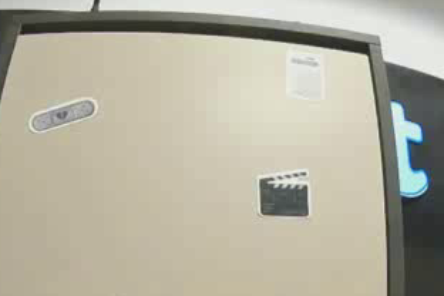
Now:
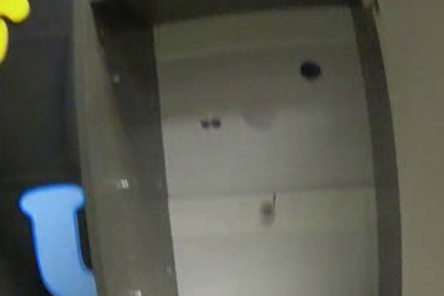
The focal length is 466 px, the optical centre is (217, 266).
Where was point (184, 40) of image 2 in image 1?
hidden
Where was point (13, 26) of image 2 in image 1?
out of view
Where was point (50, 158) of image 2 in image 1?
out of view
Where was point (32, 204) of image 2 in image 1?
out of view
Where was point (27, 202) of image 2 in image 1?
out of view
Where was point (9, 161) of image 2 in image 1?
out of view
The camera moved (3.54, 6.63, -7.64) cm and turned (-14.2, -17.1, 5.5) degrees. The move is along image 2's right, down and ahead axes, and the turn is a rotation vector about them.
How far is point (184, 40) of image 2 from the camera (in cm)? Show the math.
Match in image 1: hidden, so can't triangulate
Estimated depth ≈ 68.9 cm
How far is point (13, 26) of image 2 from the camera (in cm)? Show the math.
Match in image 1: out of view, so can't triangulate
Estimated depth ≈ 79.4 cm
